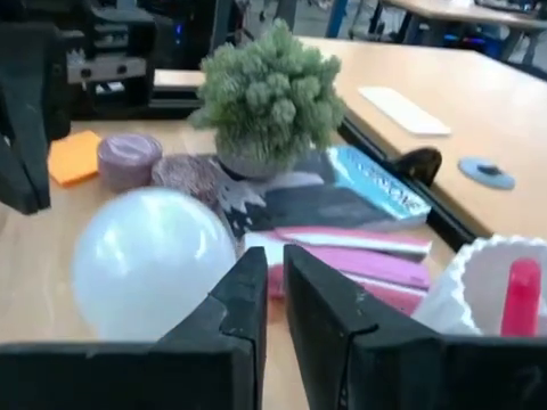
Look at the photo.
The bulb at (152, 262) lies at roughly 0.112 m from the camera.
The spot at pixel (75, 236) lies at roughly 0.298 m from the camera.
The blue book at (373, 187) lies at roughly 0.428 m from the camera.
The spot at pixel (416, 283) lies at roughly 0.299 m from the camera.
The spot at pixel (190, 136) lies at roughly 0.469 m from the camera.
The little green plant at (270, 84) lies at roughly 0.307 m from the camera.
